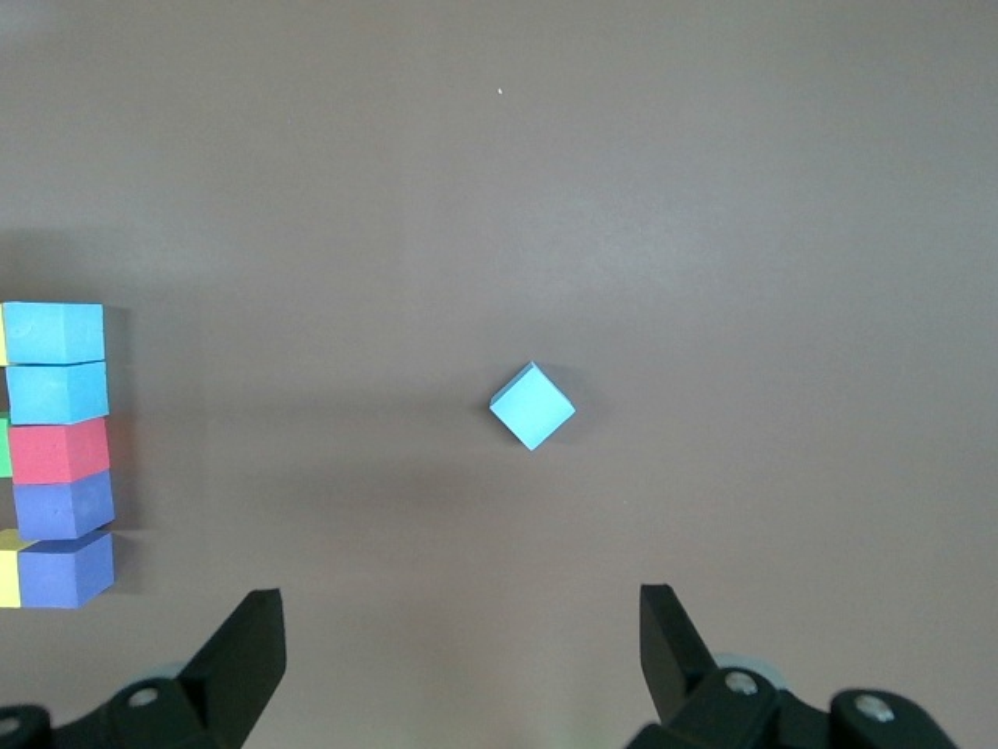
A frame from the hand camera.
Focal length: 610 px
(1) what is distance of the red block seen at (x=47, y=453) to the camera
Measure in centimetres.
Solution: ~61 cm.
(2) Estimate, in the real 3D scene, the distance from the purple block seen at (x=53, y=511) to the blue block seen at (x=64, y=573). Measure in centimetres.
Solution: ~7 cm.
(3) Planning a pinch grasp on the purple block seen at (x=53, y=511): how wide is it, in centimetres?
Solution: ~6 cm.
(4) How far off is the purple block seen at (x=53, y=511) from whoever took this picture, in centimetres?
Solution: ~62 cm.
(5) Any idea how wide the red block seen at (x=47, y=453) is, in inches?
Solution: ~2 in.
